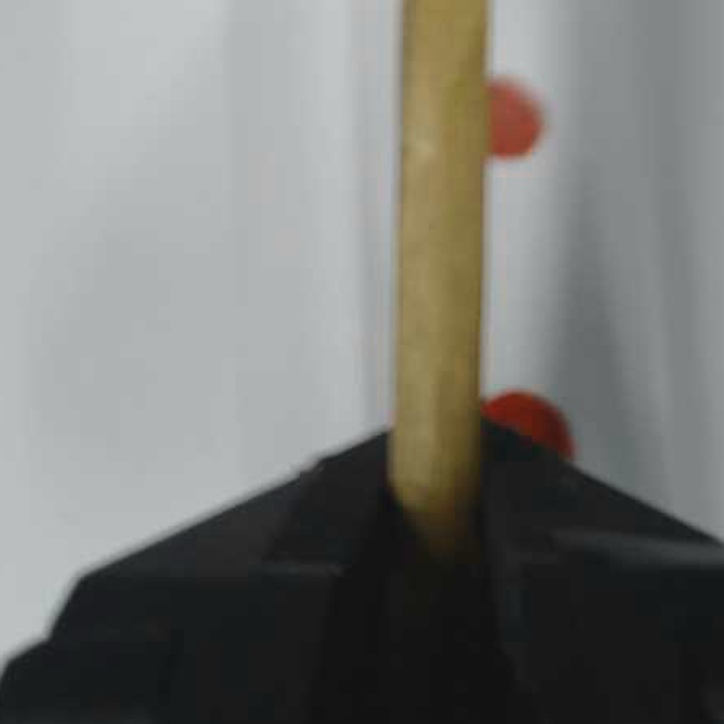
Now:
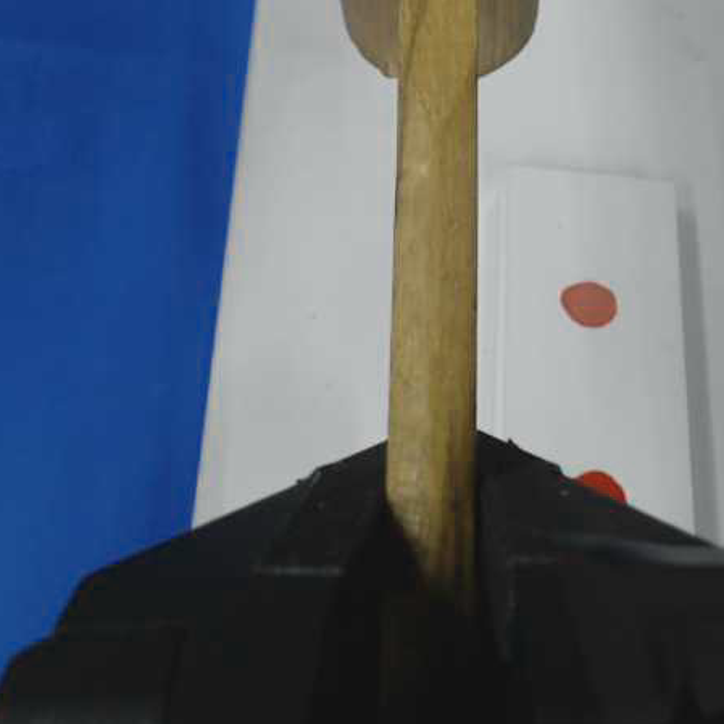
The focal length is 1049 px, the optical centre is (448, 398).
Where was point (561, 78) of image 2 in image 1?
out of view
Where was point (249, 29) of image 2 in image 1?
out of view
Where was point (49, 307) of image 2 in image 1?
out of view
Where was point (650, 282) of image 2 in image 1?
out of view
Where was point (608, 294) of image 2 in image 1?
out of view
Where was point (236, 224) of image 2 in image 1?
out of view
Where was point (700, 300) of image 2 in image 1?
out of view
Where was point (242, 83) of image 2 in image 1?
out of view
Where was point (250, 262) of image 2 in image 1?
out of view
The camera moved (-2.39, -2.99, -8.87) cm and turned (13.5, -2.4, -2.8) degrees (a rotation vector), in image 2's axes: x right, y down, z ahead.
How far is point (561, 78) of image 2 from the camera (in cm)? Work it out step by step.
Same point in image 1: out of view, so can't triangulate
Depth by eye ≈ 39.7 cm
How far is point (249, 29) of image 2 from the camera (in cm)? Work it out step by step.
Same point in image 1: out of view, so can't triangulate
Depth by eye ≈ 39.4 cm
